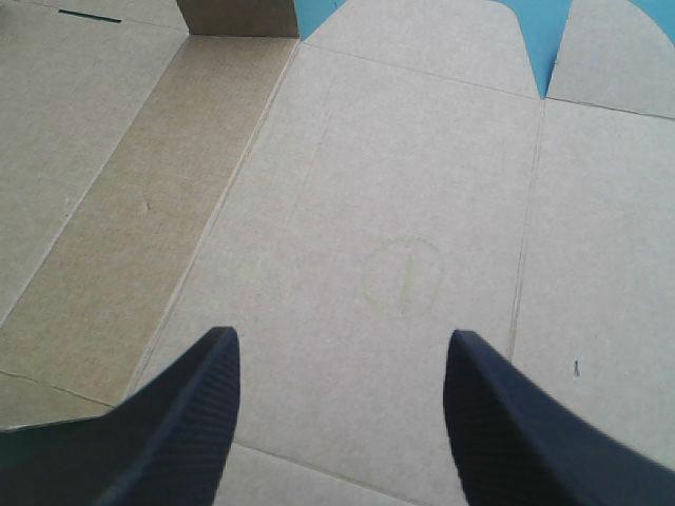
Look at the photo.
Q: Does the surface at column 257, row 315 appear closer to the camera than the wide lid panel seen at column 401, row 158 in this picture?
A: yes
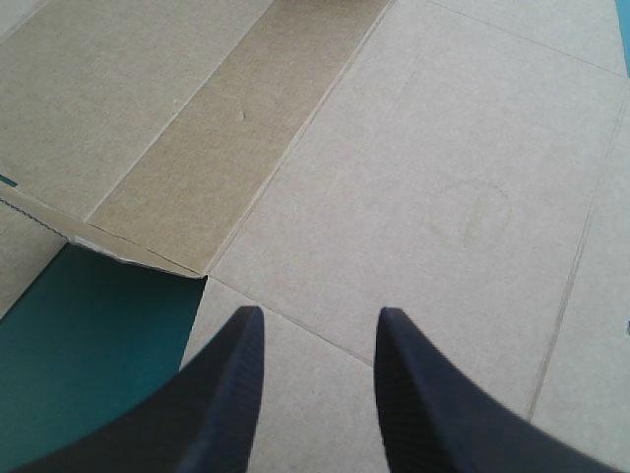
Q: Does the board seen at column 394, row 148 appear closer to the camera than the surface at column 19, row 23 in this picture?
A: yes
